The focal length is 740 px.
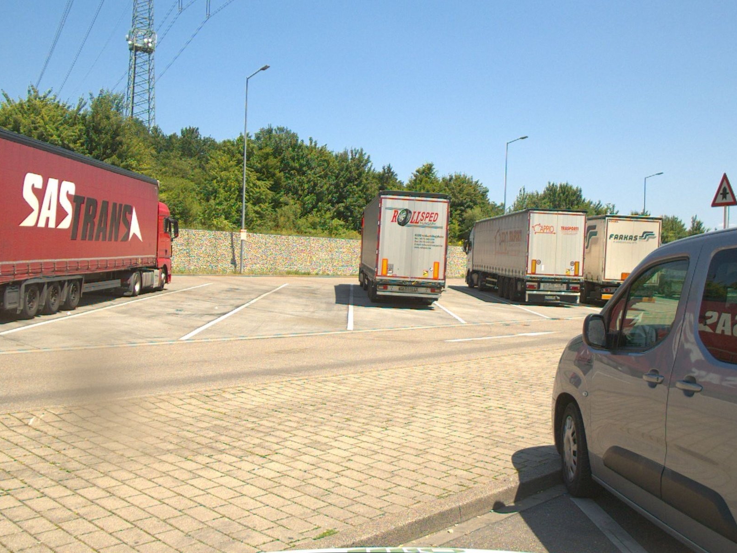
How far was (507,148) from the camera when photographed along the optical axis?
227 ft

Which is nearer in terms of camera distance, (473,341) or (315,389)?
(315,389)

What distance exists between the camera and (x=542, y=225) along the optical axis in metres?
32.1

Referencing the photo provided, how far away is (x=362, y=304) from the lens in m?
27.9

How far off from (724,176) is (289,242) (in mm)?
37338

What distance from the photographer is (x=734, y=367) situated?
336cm

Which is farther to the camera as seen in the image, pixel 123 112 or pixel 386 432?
pixel 123 112

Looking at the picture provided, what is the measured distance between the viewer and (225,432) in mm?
6303

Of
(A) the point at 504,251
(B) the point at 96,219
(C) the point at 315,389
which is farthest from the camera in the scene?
(A) the point at 504,251

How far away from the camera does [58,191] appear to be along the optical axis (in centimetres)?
1861

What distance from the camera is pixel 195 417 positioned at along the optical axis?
6.81 m

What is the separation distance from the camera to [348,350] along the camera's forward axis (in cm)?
1390

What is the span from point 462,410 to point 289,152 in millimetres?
51259

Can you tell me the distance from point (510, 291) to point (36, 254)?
23166 mm

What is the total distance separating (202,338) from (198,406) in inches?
340

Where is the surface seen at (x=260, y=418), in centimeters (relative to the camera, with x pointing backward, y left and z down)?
(-692, 101, 126)

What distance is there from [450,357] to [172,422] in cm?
702

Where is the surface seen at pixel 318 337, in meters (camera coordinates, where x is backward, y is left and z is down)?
(-16.76, 1.13, 1.30)

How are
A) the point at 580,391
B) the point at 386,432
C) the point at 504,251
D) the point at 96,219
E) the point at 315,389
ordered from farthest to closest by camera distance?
the point at 504,251 → the point at 96,219 → the point at 315,389 → the point at 386,432 → the point at 580,391

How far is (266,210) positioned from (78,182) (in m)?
32.4

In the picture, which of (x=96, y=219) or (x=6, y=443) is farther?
(x=96, y=219)

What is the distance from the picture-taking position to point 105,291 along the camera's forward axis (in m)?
24.3

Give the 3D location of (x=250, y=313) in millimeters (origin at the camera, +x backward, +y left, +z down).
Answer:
(-22050, 3502, 1031)
